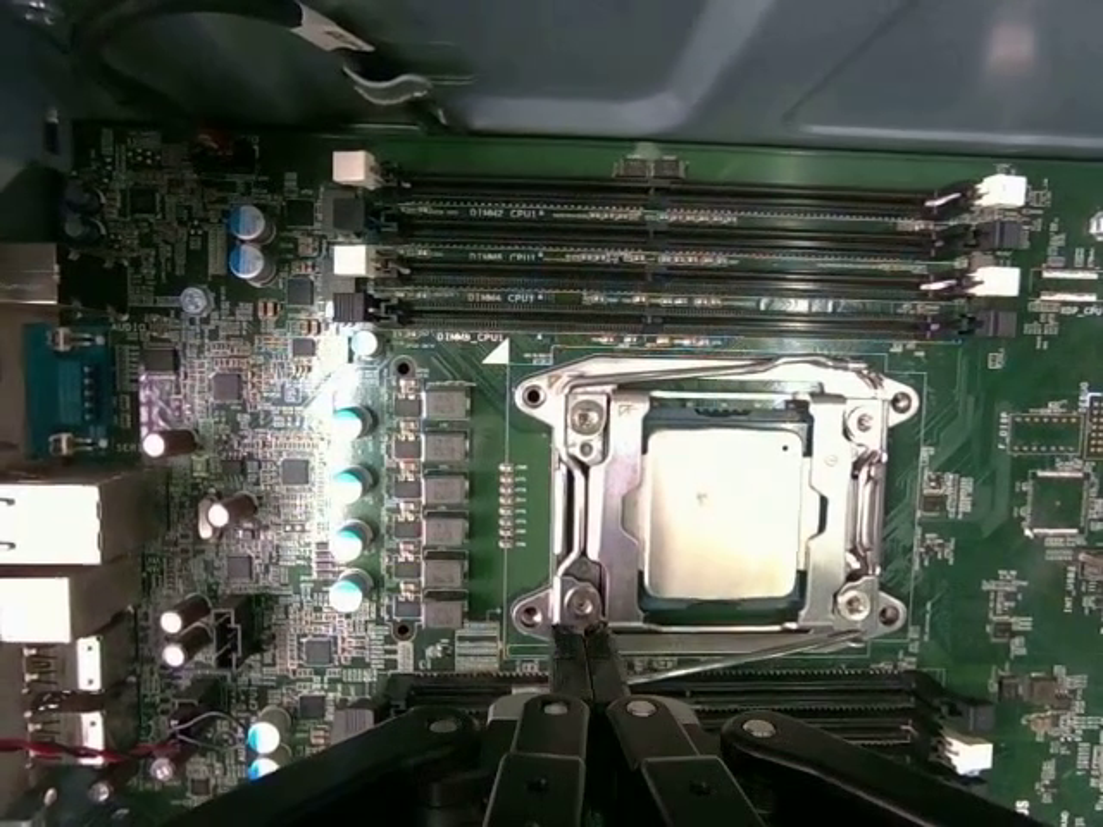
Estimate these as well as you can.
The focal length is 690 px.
depth reading for the cpu located at <722, 517> = 7 inches
the motherboard located at <447, 278> z distance from camera = 7 inches
the cpu located at <722, 517>–the motherboard located at <447, 278> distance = 4 inches
